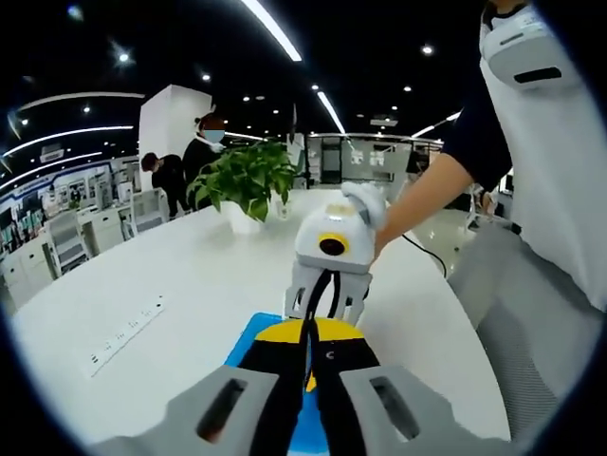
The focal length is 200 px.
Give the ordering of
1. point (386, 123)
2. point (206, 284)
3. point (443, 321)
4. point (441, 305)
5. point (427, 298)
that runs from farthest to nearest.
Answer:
point (386, 123) → point (206, 284) → point (427, 298) → point (441, 305) → point (443, 321)

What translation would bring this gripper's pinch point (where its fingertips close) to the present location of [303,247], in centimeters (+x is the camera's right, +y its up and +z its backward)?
(-0.7, 4.1, -7.5)

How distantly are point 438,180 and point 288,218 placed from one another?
70.5cm

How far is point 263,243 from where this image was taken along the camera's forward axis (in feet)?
2.053

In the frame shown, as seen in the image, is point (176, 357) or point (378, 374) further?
point (176, 357)

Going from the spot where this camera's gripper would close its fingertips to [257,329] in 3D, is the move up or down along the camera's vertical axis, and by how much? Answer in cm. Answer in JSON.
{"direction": "down", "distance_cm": 7.3}

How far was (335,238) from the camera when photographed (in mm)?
167

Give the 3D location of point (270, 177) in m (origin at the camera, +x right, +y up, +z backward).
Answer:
(-0.119, 0.169, -0.633)

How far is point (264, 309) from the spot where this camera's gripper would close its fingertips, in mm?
245

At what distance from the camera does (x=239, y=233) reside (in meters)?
0.722

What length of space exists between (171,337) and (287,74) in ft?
13.105

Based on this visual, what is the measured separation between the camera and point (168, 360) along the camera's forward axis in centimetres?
19.2

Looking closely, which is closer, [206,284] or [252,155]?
[206,284]

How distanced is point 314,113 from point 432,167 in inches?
215.12

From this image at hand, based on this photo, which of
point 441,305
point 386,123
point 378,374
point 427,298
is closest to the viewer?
point 378,374

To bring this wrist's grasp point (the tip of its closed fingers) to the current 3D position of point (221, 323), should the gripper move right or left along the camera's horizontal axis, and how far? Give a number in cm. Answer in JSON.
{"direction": "left", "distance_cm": 14.8}

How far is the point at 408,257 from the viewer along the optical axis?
0.498 meters

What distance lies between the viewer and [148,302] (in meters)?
0.306

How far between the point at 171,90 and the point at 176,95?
15.1 cm

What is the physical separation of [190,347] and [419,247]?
0.633 metres

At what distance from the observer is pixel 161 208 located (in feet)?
6.950

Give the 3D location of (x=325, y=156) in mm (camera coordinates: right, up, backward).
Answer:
(537, 2100, -5518)

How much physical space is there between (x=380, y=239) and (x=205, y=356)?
302mm

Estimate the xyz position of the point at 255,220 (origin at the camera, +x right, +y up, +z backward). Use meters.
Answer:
(-0.187, 0.030, -0.711)

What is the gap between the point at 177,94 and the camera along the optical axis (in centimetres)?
217.8

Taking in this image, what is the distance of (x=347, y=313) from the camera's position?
177 mm

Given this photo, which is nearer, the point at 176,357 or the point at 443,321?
the point at 176,357
